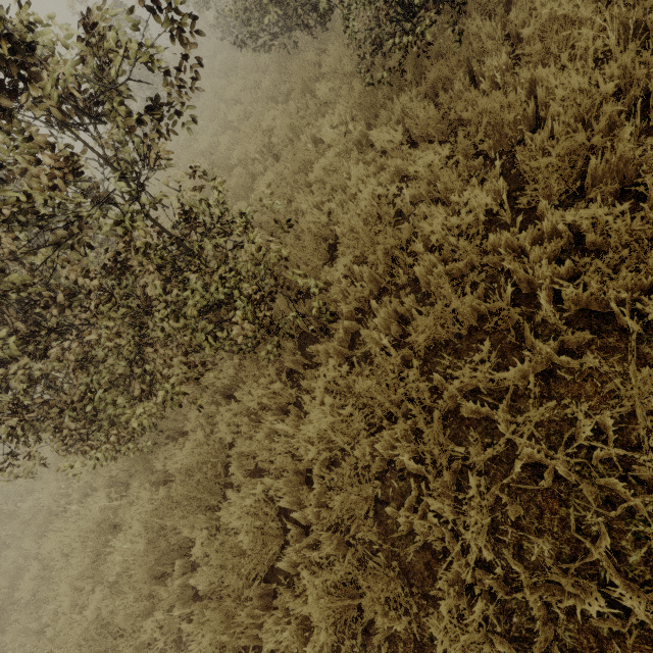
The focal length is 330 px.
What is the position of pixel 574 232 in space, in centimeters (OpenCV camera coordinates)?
(228, -87, 300)

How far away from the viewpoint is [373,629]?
2709mm

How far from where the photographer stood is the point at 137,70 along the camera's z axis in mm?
12875

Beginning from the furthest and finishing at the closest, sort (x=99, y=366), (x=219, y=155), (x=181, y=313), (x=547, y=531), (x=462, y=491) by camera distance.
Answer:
(x=219, y=155) > (x=181, y=313) > (x=99, y=366) > (x=462, y=491) > (x=547, y=531)

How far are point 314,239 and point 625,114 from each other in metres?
3.59

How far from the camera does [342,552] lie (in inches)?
116

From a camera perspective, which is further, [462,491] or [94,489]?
[94,489]

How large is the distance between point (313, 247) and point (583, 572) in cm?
409

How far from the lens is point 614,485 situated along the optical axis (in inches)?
81.8

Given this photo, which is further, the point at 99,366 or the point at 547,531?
the point at 99,366

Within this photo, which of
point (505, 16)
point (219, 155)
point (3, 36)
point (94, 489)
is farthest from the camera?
point (219, 155)

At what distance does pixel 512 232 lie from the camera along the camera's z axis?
3.12 m

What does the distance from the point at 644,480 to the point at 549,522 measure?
2.17ft

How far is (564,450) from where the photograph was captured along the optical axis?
244 cm

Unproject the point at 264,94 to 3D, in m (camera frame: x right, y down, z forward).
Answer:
(-1.59, -5.97, 8.40)

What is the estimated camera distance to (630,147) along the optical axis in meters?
2.83

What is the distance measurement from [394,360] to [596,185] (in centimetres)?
242

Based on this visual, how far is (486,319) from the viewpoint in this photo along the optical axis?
10.4 ft

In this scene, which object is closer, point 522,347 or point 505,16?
point 522,347

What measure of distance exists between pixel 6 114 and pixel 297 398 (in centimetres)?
349

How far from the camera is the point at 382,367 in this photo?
3320mm

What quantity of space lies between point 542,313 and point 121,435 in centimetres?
420

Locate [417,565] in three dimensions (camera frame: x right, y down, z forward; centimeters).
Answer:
(76, 198, 270)
